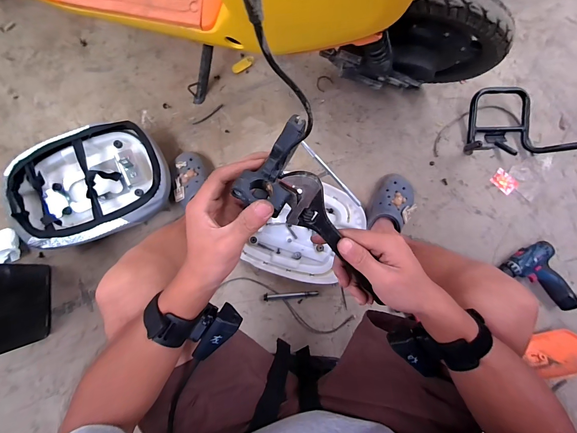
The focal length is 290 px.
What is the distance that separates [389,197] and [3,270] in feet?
2.895

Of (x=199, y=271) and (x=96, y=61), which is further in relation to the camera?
(x=96, y=61)

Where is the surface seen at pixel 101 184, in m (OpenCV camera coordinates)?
(-0.454, -0.078, 0.697)

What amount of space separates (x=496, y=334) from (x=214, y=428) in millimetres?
380

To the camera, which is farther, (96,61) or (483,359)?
(96,61)

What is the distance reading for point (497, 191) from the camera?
2.731ft

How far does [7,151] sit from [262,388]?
91.4 centimetres

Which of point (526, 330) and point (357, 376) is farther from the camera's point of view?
point (357, 376)

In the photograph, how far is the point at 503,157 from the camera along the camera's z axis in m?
0.838

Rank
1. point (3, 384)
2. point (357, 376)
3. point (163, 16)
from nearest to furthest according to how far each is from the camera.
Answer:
point (357, 376) < point (163, 16) < point (3, 384)

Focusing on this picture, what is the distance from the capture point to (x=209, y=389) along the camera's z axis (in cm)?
39.0

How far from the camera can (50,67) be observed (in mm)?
817

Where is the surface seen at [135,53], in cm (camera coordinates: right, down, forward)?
(-43.8, -46.7, 82.2)

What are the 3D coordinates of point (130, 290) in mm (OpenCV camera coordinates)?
(-190, 88, 345)

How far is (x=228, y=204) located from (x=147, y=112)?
2.223 feet

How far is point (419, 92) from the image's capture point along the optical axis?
84.9cm

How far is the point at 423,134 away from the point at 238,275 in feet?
2.174

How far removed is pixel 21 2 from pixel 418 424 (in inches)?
54.48

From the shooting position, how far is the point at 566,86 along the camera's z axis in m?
0.887

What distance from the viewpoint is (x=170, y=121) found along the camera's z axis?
2.700 ft

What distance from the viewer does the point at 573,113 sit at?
2.888ft

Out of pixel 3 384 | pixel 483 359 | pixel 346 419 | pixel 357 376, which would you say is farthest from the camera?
pixel 3 384

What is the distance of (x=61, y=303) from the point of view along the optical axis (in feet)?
2.380
